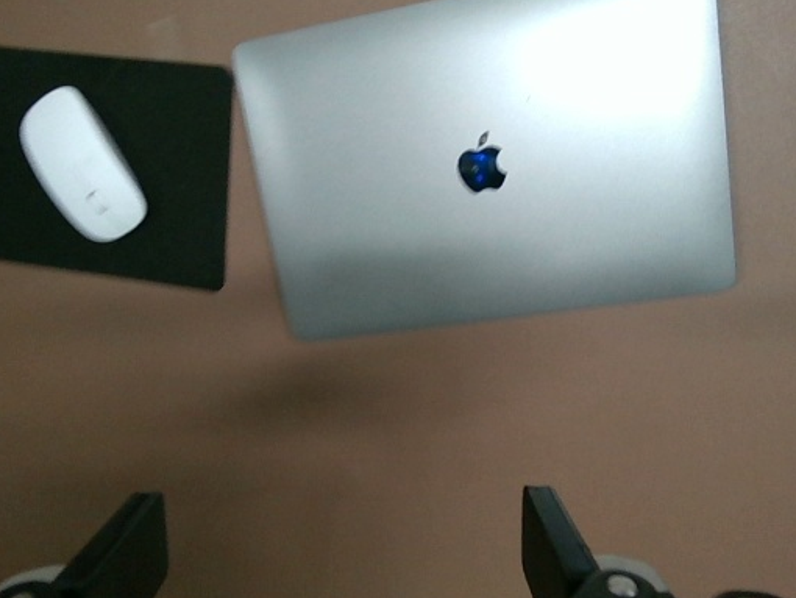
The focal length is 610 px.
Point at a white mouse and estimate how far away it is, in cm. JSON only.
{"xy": [74, 156], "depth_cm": 42.5}
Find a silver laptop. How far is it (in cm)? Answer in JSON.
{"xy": [503, 150], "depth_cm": 38.9}
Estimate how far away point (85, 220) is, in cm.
43.6
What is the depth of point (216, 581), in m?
0.506
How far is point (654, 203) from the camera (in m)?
0.381
